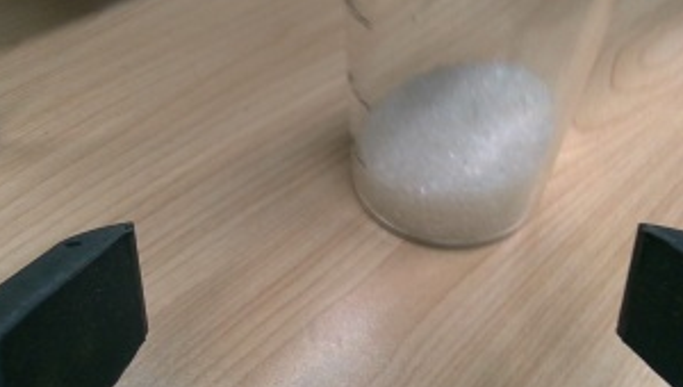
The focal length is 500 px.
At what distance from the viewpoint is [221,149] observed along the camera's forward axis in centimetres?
18.7

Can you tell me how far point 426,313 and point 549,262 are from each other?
0.041 meters

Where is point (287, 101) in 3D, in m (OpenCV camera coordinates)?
(-0.022, -0.038, 0.203)

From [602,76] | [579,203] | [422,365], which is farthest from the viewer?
[602,76]

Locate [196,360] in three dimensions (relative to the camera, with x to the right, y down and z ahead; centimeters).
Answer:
(-4.0, 4.7, 13.5)

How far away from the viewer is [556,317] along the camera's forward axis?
0.139 metres

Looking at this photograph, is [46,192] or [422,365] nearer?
[422,365]

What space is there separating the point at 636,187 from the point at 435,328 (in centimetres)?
8.7

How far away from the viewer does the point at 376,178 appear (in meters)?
0.146

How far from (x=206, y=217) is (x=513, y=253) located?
3.93 inches

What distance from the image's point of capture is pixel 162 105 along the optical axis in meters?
0.205

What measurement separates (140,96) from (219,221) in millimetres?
83

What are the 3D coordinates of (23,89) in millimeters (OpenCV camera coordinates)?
(-141, -46, 217)

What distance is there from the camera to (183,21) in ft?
0.807

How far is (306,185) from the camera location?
0.568ft

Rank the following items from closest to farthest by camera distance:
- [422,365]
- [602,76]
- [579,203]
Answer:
[422,365] < [579,203] < [602,76]

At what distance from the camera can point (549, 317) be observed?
5.49 inches

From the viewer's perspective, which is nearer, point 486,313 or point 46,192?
point 486,313

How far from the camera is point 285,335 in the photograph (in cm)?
13.9

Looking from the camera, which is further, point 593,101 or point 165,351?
point 593,101

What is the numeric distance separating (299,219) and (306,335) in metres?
0.040

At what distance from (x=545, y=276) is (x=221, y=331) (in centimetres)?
9.6

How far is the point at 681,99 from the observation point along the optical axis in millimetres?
195
